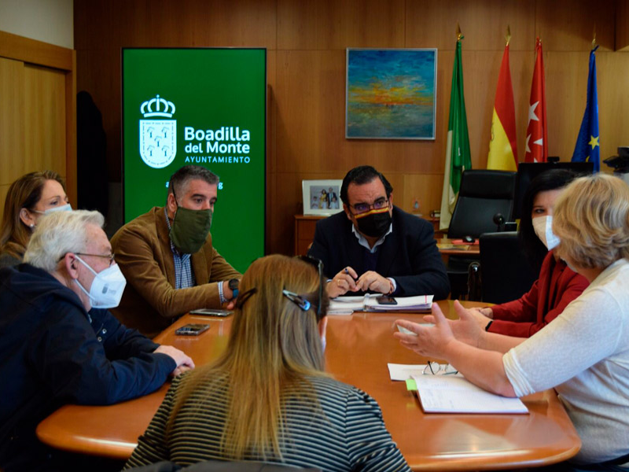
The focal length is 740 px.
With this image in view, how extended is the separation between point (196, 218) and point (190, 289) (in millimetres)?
361

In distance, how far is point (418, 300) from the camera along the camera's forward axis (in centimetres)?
321

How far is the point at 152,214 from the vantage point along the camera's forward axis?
3.36 meters

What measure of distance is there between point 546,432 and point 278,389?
75 centimetres

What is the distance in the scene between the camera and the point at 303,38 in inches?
295

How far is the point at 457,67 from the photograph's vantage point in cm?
725

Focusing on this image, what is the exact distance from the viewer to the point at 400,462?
1.45 meters

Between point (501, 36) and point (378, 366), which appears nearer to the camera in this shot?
point (378, 366)

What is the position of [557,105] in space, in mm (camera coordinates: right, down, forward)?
(2461, -1324, 7444)

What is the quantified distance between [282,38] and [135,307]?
15.8 feet

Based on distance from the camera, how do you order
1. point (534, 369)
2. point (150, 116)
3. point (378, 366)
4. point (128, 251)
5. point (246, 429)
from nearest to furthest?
point (246, 429) → point (534, 369) → point (378, 366) → point (128, 251) → point (150, 116)

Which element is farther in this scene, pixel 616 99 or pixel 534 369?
pixel 616 99

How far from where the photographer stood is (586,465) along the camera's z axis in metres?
1.92

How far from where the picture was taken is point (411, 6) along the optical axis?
24.3ft

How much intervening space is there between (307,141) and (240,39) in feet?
4.05

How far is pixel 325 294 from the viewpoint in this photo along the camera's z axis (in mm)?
1605

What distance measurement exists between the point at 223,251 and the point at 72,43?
2656 millimetres

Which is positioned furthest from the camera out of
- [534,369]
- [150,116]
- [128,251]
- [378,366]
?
[150,116]

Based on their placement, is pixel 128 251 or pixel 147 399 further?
pixel 128 251

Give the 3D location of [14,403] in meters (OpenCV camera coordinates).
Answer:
(-0.80, 0.45, 1.98)

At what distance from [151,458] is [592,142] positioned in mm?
6417

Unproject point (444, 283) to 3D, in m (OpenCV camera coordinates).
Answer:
(0.62, 0.23, 3.53)

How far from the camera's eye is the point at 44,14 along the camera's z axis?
6.76 meters
